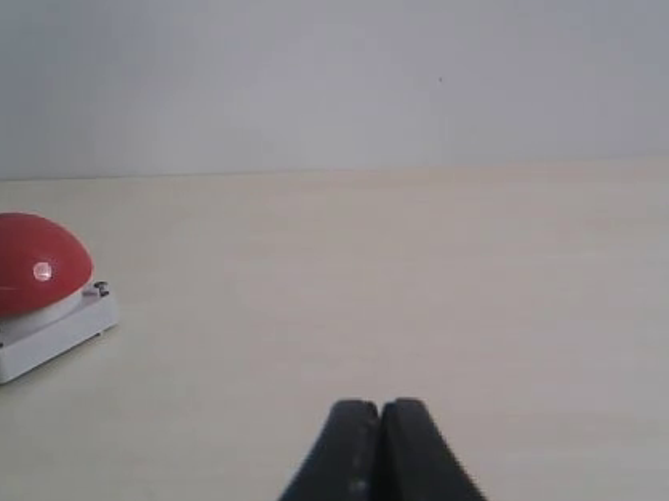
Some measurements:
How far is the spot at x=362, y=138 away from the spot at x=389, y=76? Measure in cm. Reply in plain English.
Between the spot at x=362, y=138 and the spot at x=389, y=76, the distance is 6.1 cm.
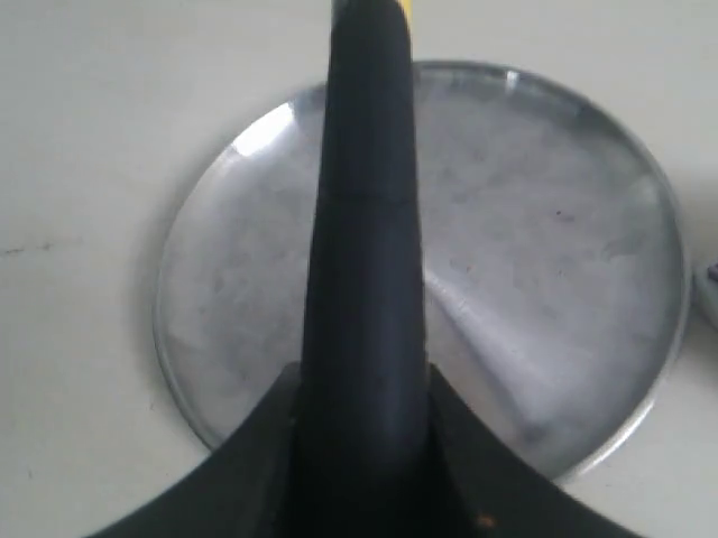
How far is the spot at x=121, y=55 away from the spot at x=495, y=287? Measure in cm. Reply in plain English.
Between the spot at x=121, y=55 and the spot at x=495, y=287, the distance is 36.0 cm.
